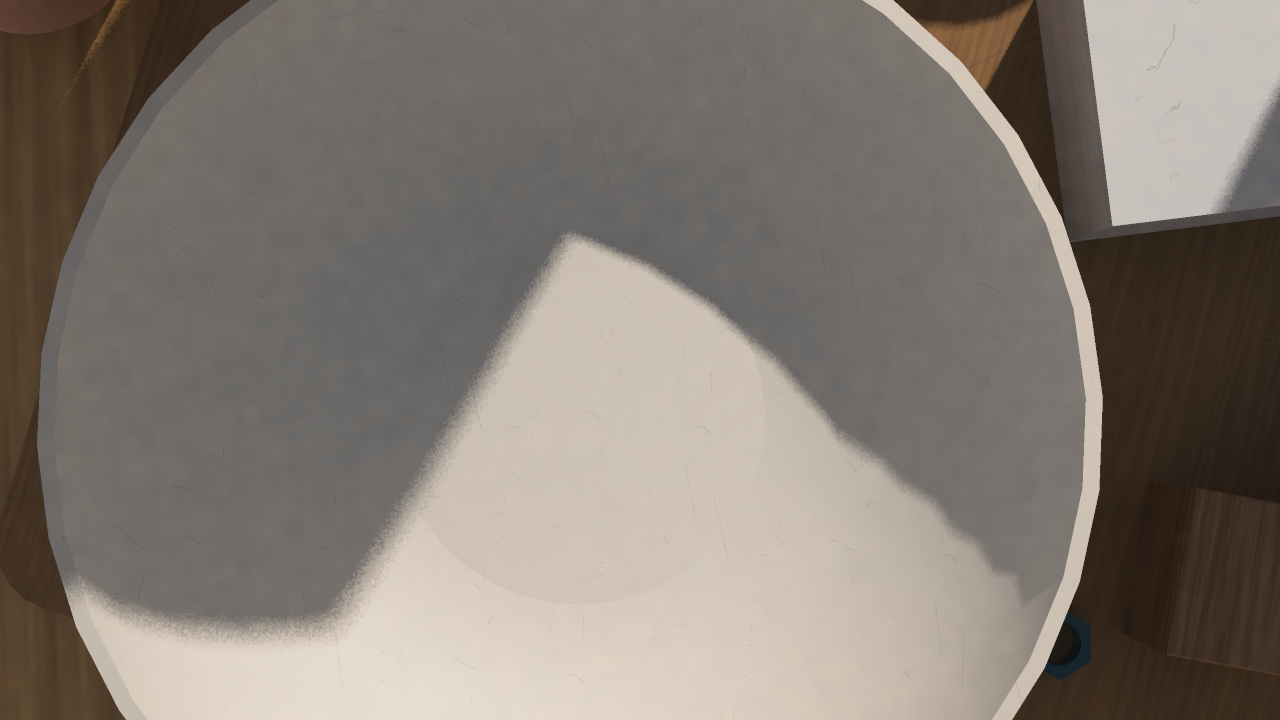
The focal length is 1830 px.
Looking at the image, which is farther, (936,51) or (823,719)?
(823,719)

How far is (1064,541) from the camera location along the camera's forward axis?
0.33 metres

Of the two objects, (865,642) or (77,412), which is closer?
(77,412)

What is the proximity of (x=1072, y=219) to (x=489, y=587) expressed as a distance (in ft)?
0.46

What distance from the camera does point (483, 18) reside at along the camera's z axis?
0.35 metres

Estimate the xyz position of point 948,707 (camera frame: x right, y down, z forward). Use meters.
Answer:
(0.057, 0.064, 0.339)

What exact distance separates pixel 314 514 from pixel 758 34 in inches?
5.14

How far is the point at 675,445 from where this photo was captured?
1.231 ft

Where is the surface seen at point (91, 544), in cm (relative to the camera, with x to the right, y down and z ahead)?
(-10.0, 3.3, 33.2)

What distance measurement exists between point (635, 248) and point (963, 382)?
0.237ft

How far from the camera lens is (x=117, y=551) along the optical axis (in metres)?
0.34

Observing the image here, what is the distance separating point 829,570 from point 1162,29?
0.12 m

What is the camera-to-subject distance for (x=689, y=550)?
0.38 m

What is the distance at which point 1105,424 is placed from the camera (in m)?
0.38

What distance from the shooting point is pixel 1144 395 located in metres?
0.38

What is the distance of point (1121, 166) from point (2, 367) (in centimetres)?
23.0

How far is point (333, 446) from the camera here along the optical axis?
1.225 ft

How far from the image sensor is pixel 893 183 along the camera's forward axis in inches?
14.05

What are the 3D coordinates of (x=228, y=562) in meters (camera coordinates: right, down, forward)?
(-0.081, 0.040, 0.359)
